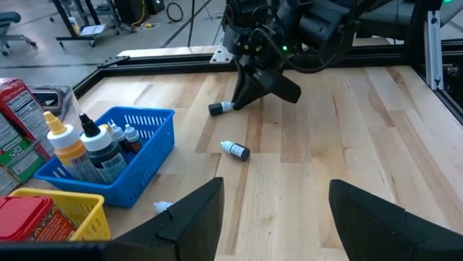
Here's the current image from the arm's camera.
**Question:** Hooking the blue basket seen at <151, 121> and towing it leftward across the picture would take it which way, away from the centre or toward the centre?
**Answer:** away from the centre

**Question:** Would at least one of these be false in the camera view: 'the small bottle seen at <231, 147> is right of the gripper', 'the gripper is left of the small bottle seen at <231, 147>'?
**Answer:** yes

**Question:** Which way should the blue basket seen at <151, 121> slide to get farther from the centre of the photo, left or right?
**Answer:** left

